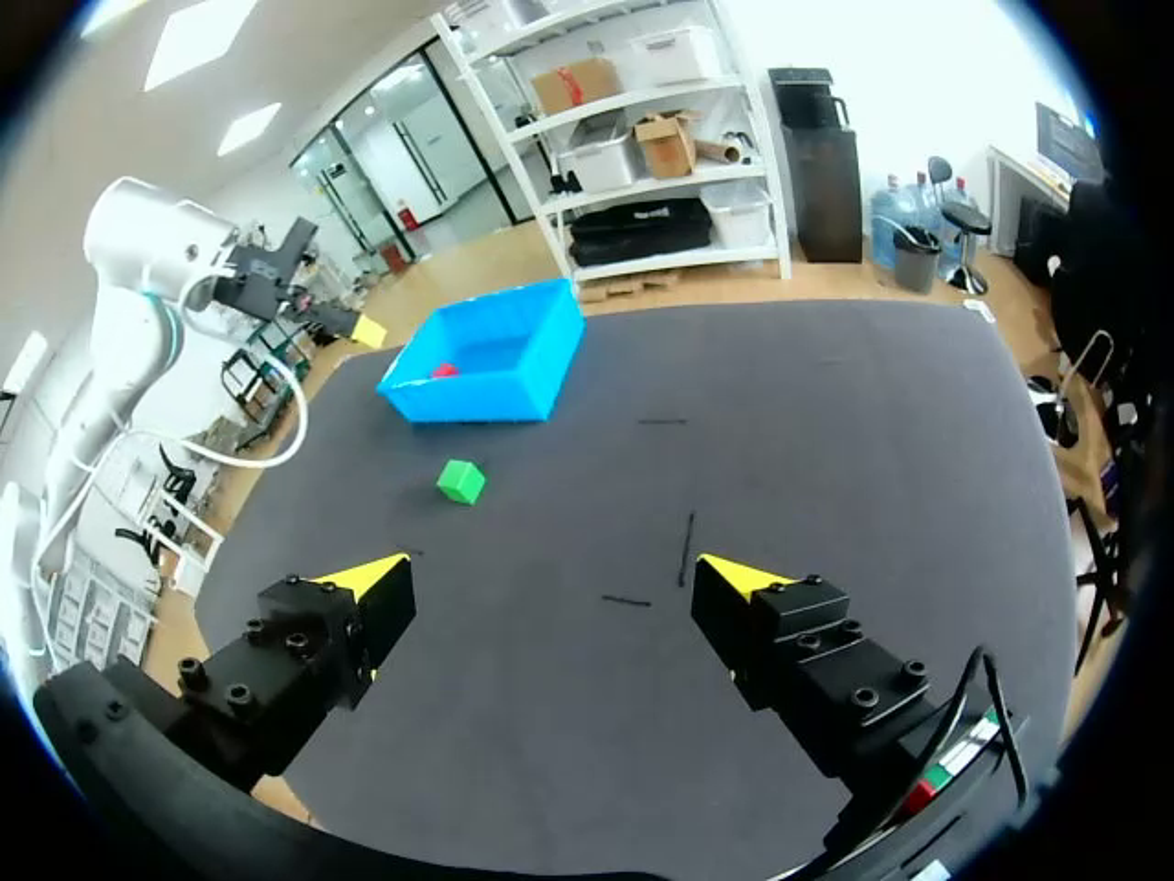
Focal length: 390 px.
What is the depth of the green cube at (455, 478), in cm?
38.2
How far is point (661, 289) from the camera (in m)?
1.80
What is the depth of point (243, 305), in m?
0.26
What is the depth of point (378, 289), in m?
4.00
